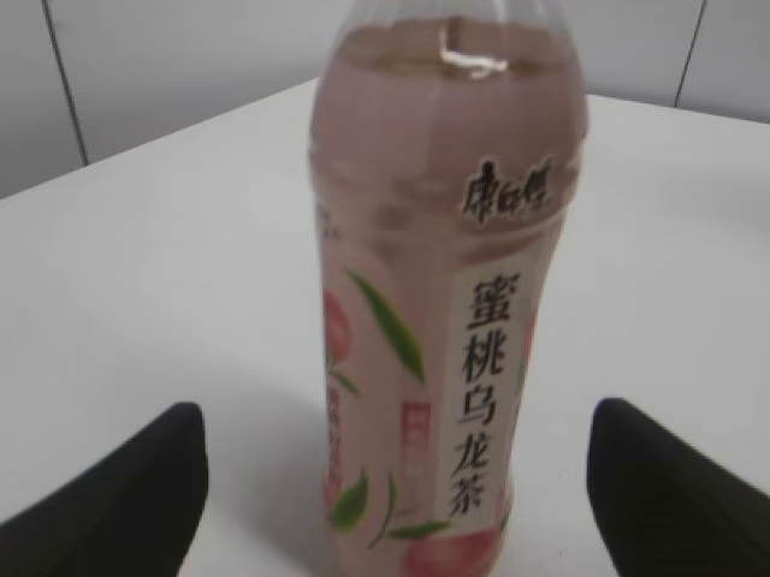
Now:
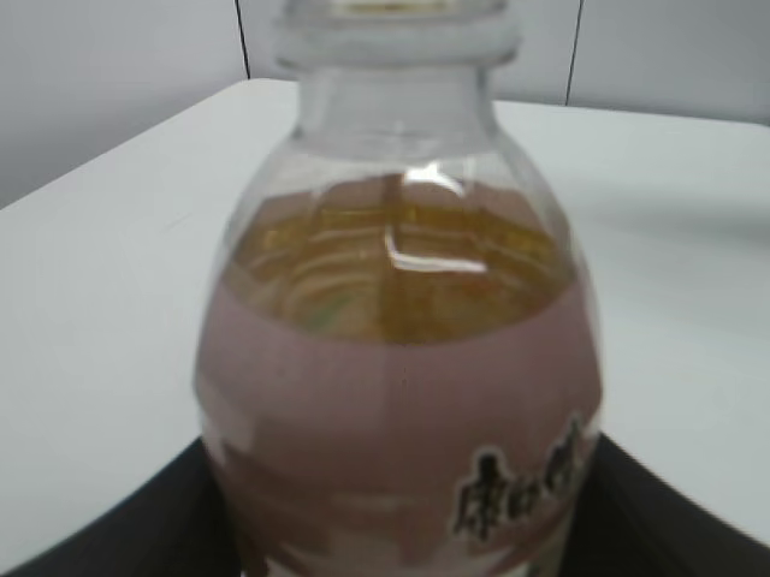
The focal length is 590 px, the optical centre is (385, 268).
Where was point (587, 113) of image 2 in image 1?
[691, 114]
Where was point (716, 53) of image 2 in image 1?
out of view
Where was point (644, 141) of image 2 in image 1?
[746, 142]
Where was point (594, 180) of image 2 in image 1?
[688, 170]
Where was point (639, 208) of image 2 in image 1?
[729, 198]
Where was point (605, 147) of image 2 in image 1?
[705, 144]
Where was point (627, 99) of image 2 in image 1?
[735, 104]
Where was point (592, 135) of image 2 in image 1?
[693, 132]
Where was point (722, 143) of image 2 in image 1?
out of view
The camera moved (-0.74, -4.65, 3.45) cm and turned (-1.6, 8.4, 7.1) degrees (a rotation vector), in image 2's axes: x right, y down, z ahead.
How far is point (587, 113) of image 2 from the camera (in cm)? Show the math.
Same point in image 1: (691, 114)
Lens distortion: small
With the camera's turn undone = (691, 114) rotated by (1.6, -8.4, -7.1) degrees = (570, 76)
Parallax in y = 76 - 113 = -37 px
Pixels from centre = 76 - 268 = -192 px
Depth = (focal length * move down - pixels from centre * move ahead) / parallax = (590 * (-4.65) - (-192) * 3.45) / (-37) = (-2743.5 - (-662.4)) / (-37) = -2081.1 / (-37) = 56.2 cm
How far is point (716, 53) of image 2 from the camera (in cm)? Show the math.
Same point in image 1: out of view, so can't triangulate
Depth ≈ 52.8 cm
